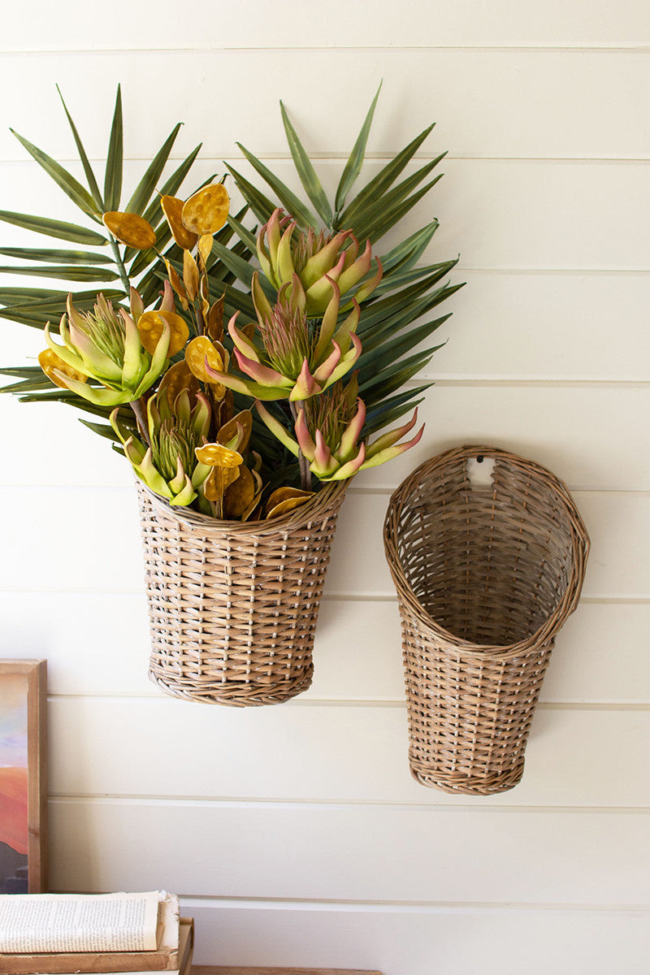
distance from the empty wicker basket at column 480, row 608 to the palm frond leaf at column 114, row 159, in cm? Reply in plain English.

The distance separating the empty wicker basket at column 480, row 608 and the palm frond leaf at column 114, row 159 is roughly 71.2 centimeters.

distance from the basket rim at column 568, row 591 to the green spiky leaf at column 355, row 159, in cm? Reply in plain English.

The distance separating the basket rim at column 568, row 591 and the green spiky leaf at column 355, row 159 is roughly 57.0 centimeters.

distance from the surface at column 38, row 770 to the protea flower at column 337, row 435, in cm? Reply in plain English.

The distance separating the surface at column 38, row 770 and the protea flower at column 337, row 435 is roughly 63.0 centimeters.

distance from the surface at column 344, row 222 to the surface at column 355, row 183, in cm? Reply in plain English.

The distance separating the surface at column 344, row 222 and the surface at column 355, row 183 is roughly 8.8 centimeters.

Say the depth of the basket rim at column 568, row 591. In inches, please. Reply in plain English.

Measured from the camera, the basket rim at column 568, row 591 is 47.1 inches away.

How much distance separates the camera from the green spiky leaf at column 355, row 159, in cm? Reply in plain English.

The distance from the camera to the green spiky leaf at column 355, row 159 is 121.2 centimeters.

